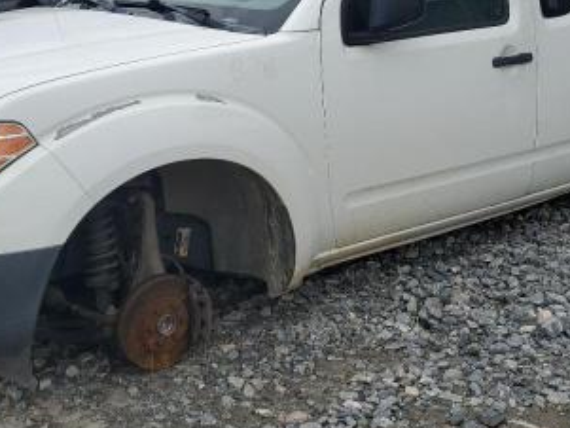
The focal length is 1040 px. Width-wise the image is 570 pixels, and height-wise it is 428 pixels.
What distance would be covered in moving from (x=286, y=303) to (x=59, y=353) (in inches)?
38.8

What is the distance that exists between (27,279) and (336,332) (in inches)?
55.0

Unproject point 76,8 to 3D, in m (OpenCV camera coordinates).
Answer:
(-0.93, -0.92, 4.65)

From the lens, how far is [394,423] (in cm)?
359

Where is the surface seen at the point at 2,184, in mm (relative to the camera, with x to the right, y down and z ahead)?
(-875, -92, 3258)

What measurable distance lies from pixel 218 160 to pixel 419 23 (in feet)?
3.86

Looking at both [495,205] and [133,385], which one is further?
[495,205]

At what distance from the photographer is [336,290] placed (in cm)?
465

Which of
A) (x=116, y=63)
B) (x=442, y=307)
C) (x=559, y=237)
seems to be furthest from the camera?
(x=559, y=237)

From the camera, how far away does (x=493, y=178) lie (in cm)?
477

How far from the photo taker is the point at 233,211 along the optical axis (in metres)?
4.19

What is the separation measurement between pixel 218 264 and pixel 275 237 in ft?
1.01

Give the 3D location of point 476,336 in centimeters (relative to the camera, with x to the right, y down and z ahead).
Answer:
(77, 49, 420)

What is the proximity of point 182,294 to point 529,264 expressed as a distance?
1.81 m

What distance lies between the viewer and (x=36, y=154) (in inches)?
130

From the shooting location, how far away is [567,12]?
4.92m

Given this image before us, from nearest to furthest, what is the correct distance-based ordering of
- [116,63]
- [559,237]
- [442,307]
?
[116,63] < [442,307] < [559,237]

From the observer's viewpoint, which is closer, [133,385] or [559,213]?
[133,385]

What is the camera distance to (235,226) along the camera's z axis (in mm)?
4201

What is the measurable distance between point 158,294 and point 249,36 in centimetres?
102

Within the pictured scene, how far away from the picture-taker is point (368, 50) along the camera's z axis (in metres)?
4.15

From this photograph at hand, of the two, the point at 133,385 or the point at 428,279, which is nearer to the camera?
the point at 133,385

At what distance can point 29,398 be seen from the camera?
3828 millimetres
